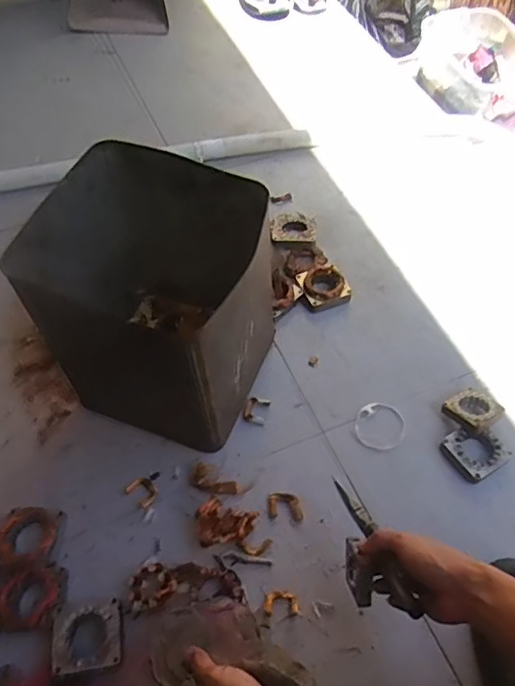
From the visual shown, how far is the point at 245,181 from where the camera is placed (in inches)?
26.86

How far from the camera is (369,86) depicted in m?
1.395

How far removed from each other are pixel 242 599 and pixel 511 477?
0.416m

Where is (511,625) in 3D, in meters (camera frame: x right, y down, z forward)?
(0.202, 0.225, 0.423)

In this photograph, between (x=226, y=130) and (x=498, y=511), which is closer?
(x=498, y=511)

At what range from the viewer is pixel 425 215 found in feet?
4.413

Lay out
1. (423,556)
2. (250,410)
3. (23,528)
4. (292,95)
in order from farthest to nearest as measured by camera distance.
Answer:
(292,95)
(250,410)
(23,528)
(423,556)

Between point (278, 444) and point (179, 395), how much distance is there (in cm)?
17.7

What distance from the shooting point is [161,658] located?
0.538 m

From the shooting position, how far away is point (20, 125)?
4.035 ft

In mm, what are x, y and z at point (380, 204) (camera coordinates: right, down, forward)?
(304, -338, 1391)

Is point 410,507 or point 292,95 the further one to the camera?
point 292,95

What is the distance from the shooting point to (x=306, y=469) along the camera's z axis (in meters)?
0.782

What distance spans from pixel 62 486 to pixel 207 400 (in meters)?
0.268

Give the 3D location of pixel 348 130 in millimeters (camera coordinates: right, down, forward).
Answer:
(223, -517, 1400)

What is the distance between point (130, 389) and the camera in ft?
2.487

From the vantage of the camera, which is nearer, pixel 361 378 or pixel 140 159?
pixel 140 159

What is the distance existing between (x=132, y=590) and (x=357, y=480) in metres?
0.332

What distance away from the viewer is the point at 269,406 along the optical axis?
837 millimetres

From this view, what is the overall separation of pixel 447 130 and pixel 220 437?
91.0cm

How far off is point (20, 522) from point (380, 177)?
1085 millimetres

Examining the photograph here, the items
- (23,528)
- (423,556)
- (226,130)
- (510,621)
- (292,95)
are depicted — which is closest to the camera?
(510,621)

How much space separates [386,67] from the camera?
54.63 inches
